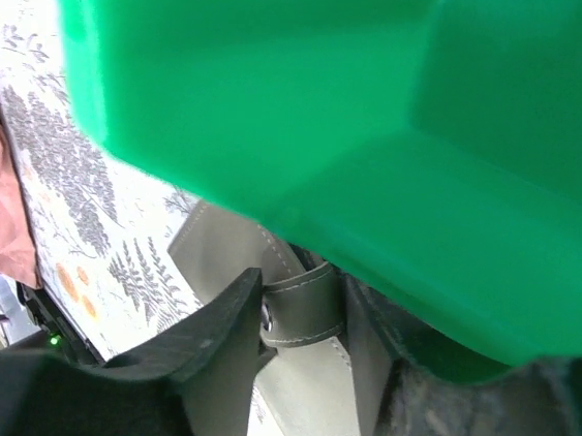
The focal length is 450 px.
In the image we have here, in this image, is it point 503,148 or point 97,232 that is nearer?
point 503,148

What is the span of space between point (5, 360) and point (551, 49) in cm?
9.8

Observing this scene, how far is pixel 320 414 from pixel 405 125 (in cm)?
11.6

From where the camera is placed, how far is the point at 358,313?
119 millimetres

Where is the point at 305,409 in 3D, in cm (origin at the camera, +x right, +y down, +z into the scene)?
(0.6, 7.5, 17.4)

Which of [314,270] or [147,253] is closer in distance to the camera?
[314,270]

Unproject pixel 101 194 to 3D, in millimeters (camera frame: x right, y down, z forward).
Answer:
(-113, -14, 271)

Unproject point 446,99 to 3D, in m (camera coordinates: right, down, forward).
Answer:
(0.036, -0.027, 0.103)

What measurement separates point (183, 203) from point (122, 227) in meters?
0.083

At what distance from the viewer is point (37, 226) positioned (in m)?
0.407

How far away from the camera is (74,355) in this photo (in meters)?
0.449

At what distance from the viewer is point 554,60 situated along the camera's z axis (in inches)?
3.32

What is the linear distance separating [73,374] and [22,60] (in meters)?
0.300

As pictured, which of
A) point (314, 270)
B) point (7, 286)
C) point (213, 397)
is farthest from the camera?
point (7, 286)

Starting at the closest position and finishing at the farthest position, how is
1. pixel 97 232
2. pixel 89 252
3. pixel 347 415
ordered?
pixel 347 415 < pixel 97 232 < pixel 89 252

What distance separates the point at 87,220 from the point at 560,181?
29.2 cm

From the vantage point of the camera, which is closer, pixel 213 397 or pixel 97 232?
pixel 213 397

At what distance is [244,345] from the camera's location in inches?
4.37

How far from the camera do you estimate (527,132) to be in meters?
0.093

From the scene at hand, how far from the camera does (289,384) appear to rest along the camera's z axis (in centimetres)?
17.4

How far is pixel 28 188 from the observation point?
37.9 cm

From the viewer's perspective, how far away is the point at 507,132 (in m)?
0.096

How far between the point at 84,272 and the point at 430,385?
14.05 inches
